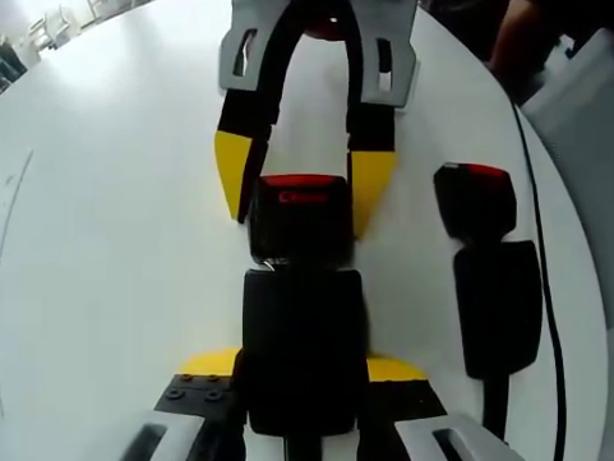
hey which is further back, the spot at (x=409, y=192) or the spot at (x=239, y=83)
spot at (x=409, y=192)
hey which is further back, the spot at (x=501, y=45) or the spot at (x=351, y=230)
spot at (x=501, y=45)
hey which is further back, the spot at (x=328, y=142) or the spot at (x=455, y=252)
spot at (x=328, y=142)
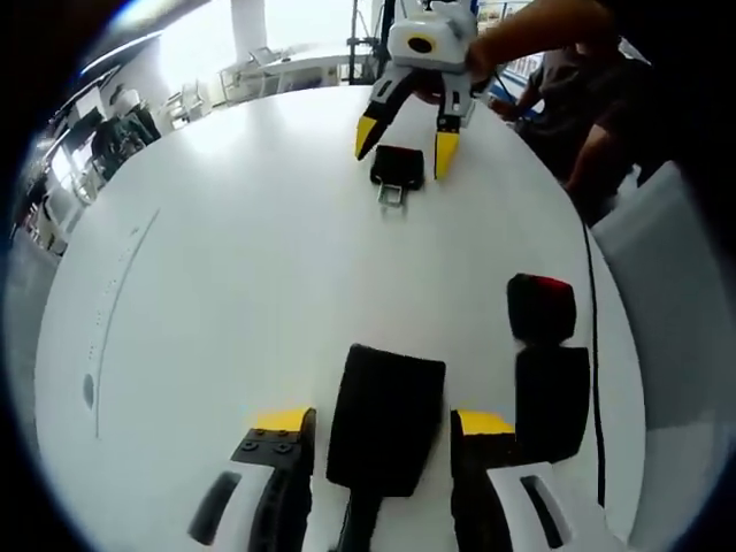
hey which is further back, the spot at (x=254, y=446) or the spot at (x=196, y=434)
spot at (x=196, y=434)
hey which is further back, the spot at (x=288, y=457) or the spot at (x=289, y=230)
spot at (x=289, y=230)
hey which is further back, the spot at (x=408, y=321) or the spot at (x=303, y=182)
spot at (x=303, y=182)
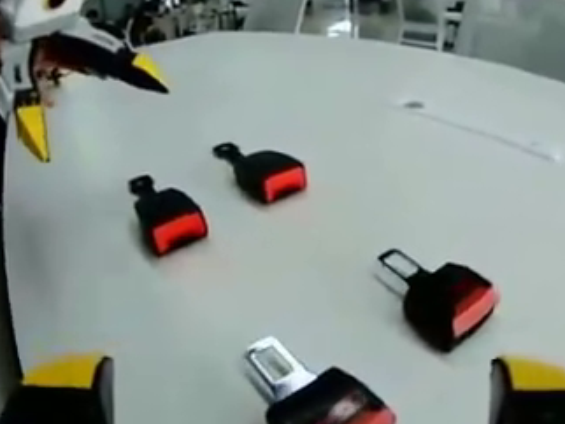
hey which is further back, the spot at (x=151, y=74) or the spot at (x=67, y=83)
spot at (x=67, y=83)
hey which is further back, the spot at (x=353, y=84) or the spot at (x=346, y=197)
spot at (x=353, y=84)
hey which is further back, the spot at (x=64, y=205) or the spot at (x=292, y=239)
spot at (x=64, y=205)
